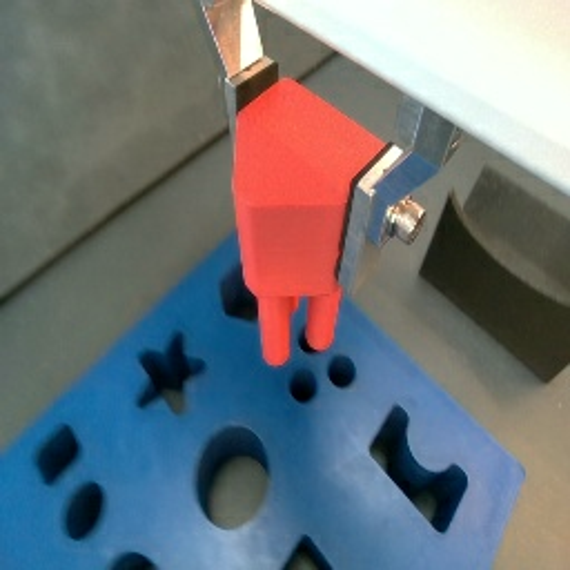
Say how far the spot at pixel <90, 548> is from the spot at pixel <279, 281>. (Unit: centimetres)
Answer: 15.1 cm
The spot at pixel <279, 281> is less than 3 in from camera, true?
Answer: nope
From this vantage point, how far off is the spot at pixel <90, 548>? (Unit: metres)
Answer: 0.181 m
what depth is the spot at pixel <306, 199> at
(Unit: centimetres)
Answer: 11.5 cm
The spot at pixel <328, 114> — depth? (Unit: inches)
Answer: 5.3 in
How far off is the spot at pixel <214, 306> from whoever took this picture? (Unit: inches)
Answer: 9.8 in
